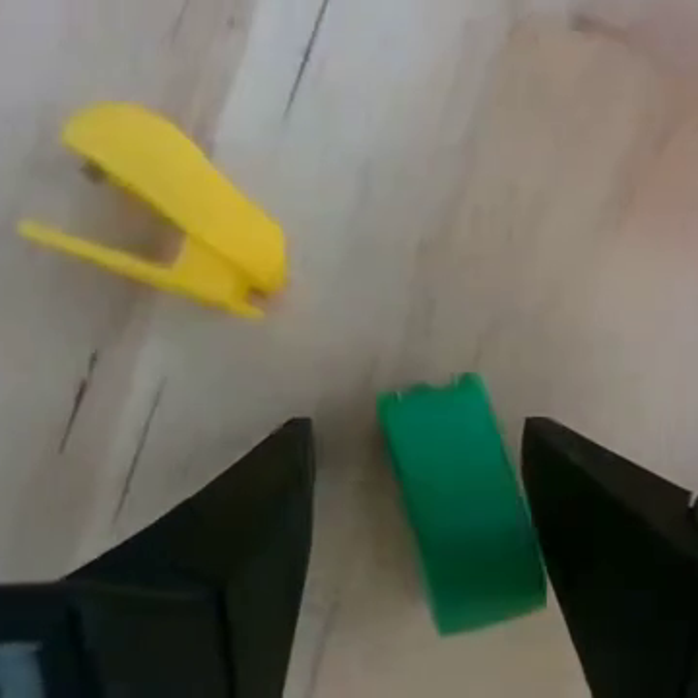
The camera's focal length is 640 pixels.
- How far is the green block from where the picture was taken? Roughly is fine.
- 4 inches
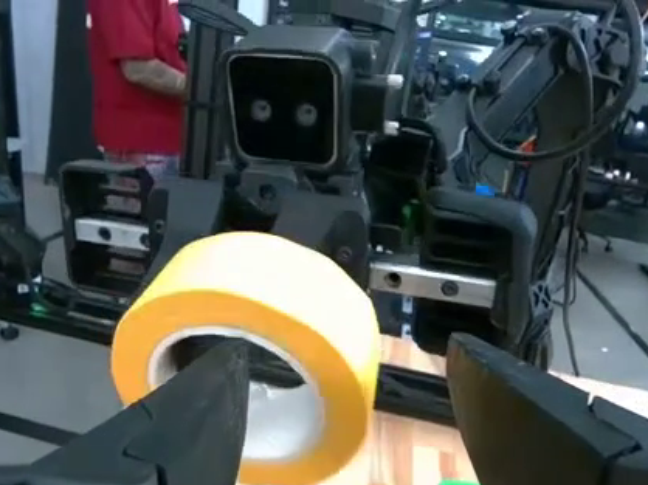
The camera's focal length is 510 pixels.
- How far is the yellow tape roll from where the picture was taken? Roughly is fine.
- 4 inches
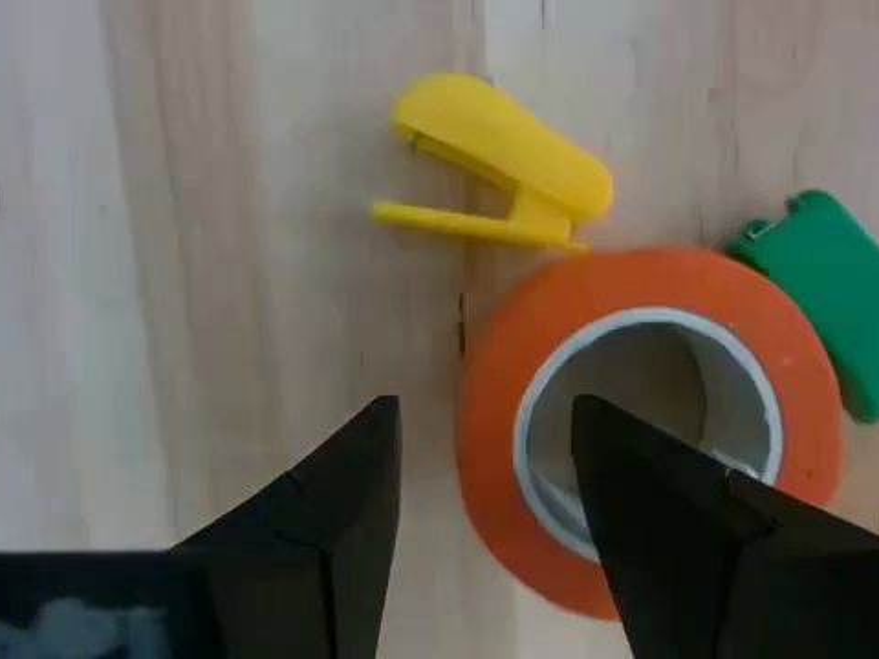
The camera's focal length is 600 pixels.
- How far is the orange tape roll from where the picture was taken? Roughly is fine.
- 4 inches
